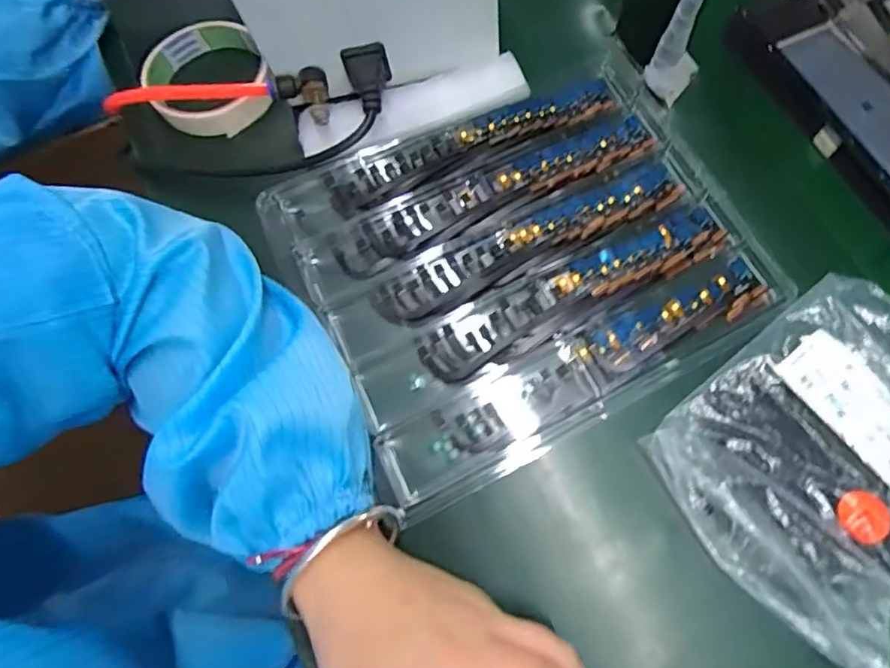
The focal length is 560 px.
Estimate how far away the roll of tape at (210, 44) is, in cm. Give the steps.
Edge pixels: (140, 76), (270, 76)
True span ≈ 9.1 cm
Apparent span = 270 − 140 = 130 px
Depth = focal length × true span ÷ apparent span = 560 × 9.1 ÷ 130 = 39.2 cm
